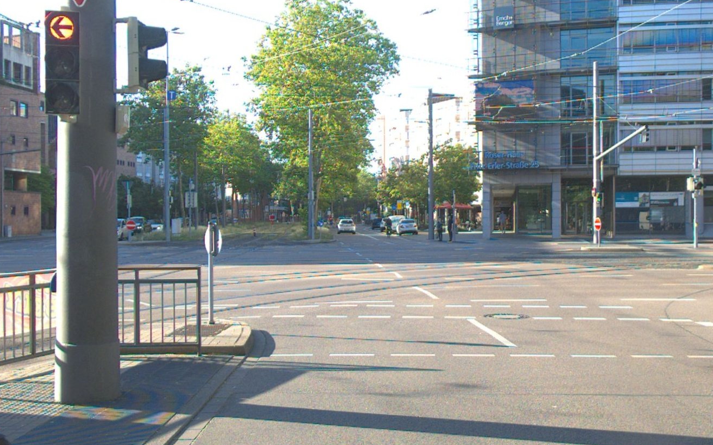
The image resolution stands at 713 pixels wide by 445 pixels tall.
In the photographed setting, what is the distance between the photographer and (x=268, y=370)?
9106mm

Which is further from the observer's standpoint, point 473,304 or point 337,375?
point 473,304

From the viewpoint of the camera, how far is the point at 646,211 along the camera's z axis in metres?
61.4

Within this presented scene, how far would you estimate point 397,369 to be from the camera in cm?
909

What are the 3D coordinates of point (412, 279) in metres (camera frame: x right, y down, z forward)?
(1.46, 1.43, 22.90)

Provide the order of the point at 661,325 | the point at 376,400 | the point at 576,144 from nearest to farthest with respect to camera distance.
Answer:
the point at 376,400
the point at 661,325
the point at 576,144

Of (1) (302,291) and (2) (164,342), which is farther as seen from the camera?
(1) (302,291)

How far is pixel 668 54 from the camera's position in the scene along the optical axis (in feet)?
193

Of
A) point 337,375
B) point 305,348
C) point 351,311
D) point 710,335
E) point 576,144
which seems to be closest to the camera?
point 337,375

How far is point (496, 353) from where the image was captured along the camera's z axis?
33.6 ft

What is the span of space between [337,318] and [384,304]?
2.42 metres

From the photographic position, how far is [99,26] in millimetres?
7418

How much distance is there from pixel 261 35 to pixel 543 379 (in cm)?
7028

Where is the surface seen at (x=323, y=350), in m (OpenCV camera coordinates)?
(-0.39, 1.47, 10.48)

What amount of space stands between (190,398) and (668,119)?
56673 millimetres

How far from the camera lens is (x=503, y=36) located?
63.9 meters

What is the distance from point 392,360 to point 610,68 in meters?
54.6

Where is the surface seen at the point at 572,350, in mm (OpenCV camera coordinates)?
(2606, 1467, 10405)

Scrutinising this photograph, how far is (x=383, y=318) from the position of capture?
13873 millimetres

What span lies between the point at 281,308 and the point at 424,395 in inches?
323

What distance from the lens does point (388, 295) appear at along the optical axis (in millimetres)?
18008

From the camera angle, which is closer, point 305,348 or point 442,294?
point 305,348

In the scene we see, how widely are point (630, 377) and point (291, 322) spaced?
604 centimetres
